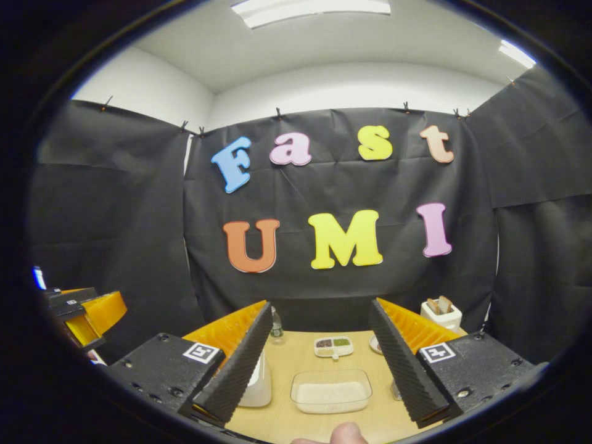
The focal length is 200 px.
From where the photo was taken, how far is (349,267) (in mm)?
934

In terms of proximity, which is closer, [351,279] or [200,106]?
[351,279]

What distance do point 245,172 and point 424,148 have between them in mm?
1075

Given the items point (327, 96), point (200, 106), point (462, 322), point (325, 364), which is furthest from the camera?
point (200, 106)

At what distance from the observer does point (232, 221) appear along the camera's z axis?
3.465ft

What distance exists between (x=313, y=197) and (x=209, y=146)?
0.74m

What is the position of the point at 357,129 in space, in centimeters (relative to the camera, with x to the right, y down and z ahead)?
(35.1, -63.3, 103.2)

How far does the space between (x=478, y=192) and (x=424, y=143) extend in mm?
485

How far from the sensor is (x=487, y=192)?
76.0 cm

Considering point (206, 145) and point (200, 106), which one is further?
point (200, 106)

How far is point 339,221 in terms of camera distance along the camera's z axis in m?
0.99

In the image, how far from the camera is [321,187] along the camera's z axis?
1025 millimetres

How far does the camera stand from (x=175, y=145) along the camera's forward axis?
960mm

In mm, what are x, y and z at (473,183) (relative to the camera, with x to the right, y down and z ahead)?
(1049, -276, 808)

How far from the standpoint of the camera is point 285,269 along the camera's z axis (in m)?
0.98

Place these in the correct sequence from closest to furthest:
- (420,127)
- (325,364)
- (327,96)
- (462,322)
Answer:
(325,364)
(462,322)
(420,127)
(327,96)

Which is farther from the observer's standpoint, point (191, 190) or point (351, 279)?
point (191, 190)

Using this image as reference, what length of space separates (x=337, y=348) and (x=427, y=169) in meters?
1.14

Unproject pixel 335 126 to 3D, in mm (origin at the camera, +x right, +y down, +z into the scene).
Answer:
(222, -653, 1050)

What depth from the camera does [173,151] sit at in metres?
0.96

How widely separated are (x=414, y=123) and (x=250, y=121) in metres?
1.06

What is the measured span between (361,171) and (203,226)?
0.94 meters

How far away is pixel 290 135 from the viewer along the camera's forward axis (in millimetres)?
1080
